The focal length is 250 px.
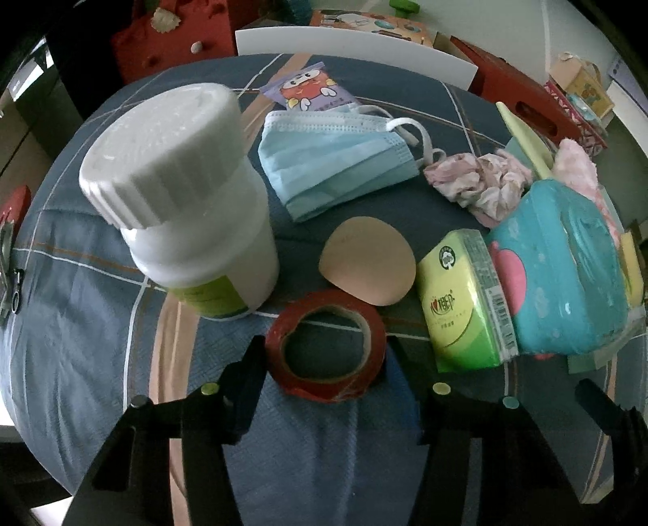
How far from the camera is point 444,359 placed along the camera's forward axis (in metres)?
0.114

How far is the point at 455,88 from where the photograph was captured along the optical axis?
246mm

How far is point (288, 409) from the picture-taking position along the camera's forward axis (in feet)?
0.370

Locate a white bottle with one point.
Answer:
(182, 194)

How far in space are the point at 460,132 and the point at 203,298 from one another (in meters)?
0.267

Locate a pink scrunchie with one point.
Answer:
(481,184)

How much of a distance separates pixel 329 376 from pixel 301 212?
0.092 metres

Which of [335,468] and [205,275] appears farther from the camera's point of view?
[335,468]

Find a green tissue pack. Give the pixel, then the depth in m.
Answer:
[465, 299], 0.095 m

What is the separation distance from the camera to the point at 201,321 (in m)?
0.126

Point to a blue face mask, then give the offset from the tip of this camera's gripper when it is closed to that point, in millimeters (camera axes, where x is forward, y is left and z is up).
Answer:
(335,161), offset (1, -8, 102)

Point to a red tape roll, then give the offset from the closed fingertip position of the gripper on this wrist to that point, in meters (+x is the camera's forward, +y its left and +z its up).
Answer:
[326,350], offset (-0.006, -0.002, -0.002)

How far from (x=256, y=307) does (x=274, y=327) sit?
0.052 ft

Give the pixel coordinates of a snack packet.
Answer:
[307, 87]

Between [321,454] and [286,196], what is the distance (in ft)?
0.462

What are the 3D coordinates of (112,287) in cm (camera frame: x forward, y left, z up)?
(12.7, 14.6, -0.6)

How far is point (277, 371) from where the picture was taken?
0.103m

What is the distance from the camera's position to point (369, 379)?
102 millimetres

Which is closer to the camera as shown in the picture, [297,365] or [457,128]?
[297,365]

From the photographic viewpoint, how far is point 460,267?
0.318 ft

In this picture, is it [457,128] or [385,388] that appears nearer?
[385,388]

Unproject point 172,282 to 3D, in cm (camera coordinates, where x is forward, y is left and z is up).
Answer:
(7.5, 5.2, -0.1)

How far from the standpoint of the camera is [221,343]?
123mm
